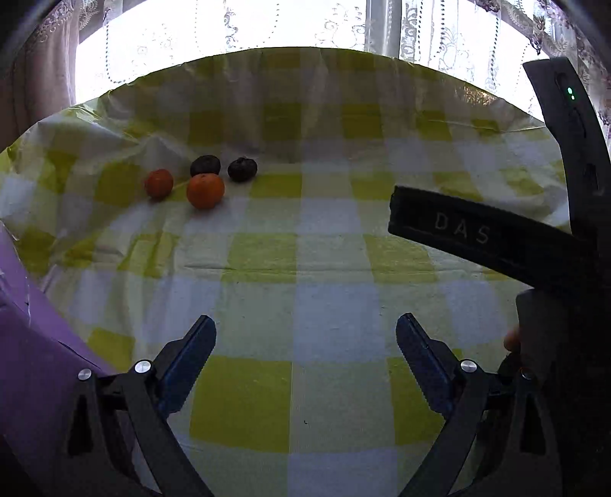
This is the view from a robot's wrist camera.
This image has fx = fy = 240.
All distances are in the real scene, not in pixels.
**Next, the distance between point [238, 279] and point [265, 198]. Reply in plain English.**
The straight-line distance between point [238, 279] and point [265, 198] is 107 millimeters.

**Next, the distance between point [231, 157] and point [248, 69]. Reply in plain English.**
The straight-line distance between point [231, 157] and point [248, 69] is 135 millimeters.

**Next, the distance between point [282, 202] and point [121, 246]. Reply in plain English.**
The straight-line distance between point [282, 202] and point [121, 246] is 180 millimeters.

